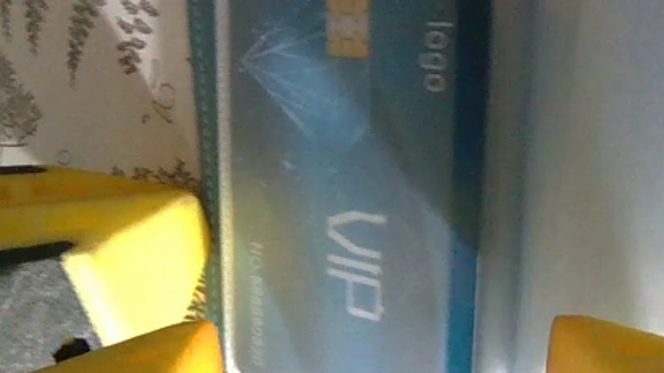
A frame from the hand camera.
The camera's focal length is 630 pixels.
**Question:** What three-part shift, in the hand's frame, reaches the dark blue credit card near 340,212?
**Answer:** 0.8 centimetres to the left, 0.6 centimetres up, 2.8 centimetres forward

